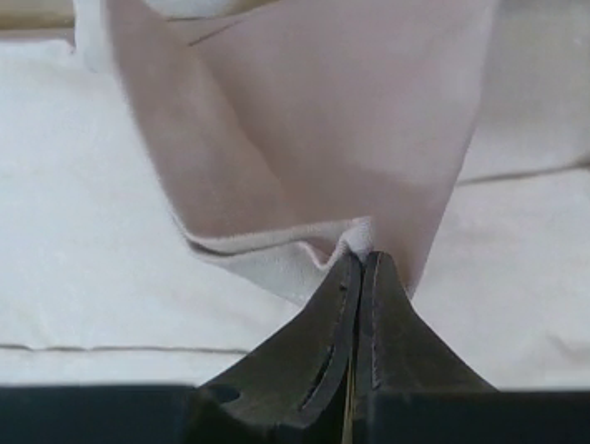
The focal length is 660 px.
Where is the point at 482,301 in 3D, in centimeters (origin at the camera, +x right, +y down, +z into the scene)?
(9.2, 3.9, 31.7)

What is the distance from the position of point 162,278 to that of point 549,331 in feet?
0.685

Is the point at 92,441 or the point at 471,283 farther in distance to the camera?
the point at 471,283

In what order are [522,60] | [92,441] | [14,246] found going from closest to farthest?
1. [92,441]
2. [522,60]
3. [14,246]

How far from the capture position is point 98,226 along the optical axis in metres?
0.379

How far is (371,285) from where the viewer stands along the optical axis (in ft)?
0.398

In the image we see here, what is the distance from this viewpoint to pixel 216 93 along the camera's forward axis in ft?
0.984

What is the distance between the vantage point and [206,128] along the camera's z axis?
11.43 inches

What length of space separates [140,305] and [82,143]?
0.317 feet

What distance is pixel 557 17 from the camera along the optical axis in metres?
0.253

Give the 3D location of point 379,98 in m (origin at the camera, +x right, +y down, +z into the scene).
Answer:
(0.037, -0.054, 0.286)

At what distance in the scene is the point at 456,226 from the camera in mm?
305

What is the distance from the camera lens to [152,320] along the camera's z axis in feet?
1.293

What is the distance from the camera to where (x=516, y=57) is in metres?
0.265

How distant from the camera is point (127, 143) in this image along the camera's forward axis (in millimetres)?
349

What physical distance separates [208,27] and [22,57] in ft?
0.348

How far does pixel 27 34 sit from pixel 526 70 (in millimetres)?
243

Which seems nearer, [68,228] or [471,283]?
[471,283]

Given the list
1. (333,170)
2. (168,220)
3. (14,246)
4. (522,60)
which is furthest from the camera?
(14,246)

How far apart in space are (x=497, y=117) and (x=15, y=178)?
0.264 metres

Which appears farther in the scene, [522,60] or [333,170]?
[333,170]

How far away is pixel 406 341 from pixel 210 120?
0.217 meters

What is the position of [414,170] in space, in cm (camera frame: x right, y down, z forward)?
(5.3, -2.3, 28.7)
